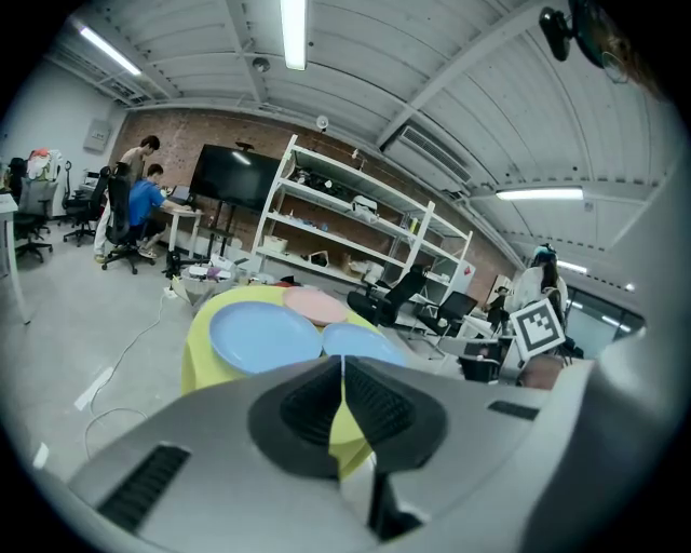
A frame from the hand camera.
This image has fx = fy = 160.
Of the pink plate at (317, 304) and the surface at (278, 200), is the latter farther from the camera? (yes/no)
yes
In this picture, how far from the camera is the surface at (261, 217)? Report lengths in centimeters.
165.9 centimeters or so.
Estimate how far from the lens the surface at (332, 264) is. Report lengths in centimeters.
It's 248.0 centimeters away.
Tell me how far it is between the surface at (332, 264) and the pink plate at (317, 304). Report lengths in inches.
Estimated: 73.5 inches.
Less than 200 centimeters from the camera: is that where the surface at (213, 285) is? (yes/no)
yes
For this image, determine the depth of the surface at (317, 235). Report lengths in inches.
About 95.9 inches from the camera.
